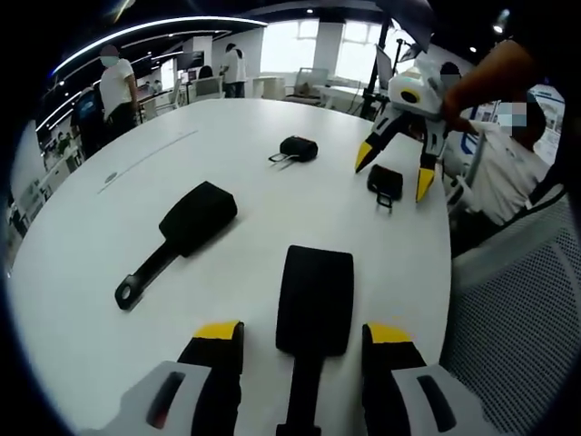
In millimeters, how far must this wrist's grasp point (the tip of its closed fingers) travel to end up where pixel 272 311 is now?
36

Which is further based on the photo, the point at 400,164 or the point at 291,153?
the point at 400,164

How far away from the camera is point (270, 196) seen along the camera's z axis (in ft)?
0.761

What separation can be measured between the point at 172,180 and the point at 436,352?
1.310 ft

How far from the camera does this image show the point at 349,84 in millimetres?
3594

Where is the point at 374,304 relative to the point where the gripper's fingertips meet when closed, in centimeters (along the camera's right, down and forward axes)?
(6.0, 0.2, 3.4)

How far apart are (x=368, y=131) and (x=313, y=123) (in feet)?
0.543

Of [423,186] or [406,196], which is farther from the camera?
[406,196]

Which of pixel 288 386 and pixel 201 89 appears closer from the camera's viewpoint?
pixel 288 386

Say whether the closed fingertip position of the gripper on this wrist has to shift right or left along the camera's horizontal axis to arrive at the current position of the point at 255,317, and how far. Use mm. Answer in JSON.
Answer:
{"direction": "left", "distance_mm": 38}

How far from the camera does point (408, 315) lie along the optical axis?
0.143 meters

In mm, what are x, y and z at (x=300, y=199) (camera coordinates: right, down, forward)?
(0, -43, 233)

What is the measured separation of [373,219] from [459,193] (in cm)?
72.4

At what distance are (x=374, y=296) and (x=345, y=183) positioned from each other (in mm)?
172

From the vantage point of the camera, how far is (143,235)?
172 mm

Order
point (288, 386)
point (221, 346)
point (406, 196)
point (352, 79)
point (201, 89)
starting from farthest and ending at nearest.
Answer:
point (352, 79) > point (201, 89) > point (406, 196) > point (288, 386) > point (221, 346)

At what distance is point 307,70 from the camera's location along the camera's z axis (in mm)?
2236

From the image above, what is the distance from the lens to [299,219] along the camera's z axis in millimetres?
210

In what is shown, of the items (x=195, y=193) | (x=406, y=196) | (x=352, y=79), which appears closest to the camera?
(x=195, y=193)

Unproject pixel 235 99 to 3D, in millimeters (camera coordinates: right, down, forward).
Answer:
(-327, -675, 749)

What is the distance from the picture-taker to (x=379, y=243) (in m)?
0.196

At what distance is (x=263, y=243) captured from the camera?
0.183m

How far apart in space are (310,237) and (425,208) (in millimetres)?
198

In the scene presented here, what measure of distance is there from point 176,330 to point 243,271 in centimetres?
8.0

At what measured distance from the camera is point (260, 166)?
279 millimetres

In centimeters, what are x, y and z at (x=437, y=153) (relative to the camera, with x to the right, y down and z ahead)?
(19.0, -11.4, 20.2)

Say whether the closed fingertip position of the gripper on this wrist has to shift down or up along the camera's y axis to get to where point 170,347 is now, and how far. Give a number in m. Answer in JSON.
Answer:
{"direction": "down", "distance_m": 0.030}
